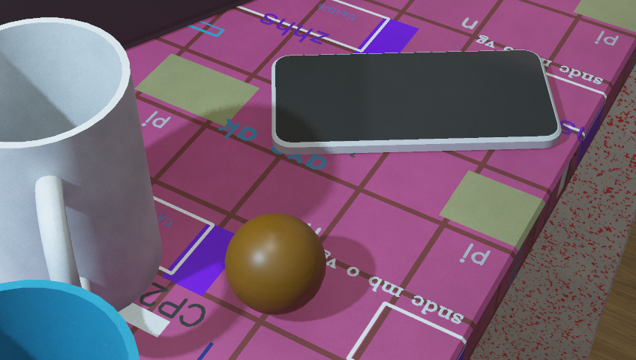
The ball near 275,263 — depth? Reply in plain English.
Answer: I'd say 41.5 centimeters.
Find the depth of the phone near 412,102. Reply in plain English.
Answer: About 52.4 centimeters from the camera.
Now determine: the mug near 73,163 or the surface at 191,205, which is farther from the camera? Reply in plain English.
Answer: The surface at 191,205 is further.
